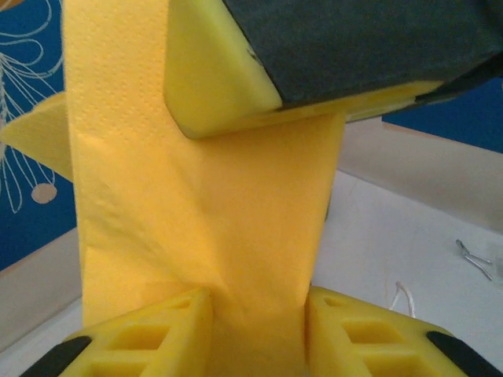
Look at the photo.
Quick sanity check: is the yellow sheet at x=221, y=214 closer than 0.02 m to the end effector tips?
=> Nope
